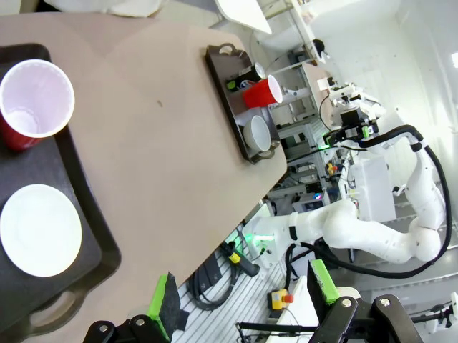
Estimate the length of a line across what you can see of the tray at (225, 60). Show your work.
Actual span ≈ 41.9 cm
Edges: (222, 44), (265, 159)
Apparent span = √((265 - 222)² + (159 - 44)²) = 123 px
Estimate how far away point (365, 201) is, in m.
2.824
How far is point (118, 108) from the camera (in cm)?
48.9
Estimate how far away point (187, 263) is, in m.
0.566
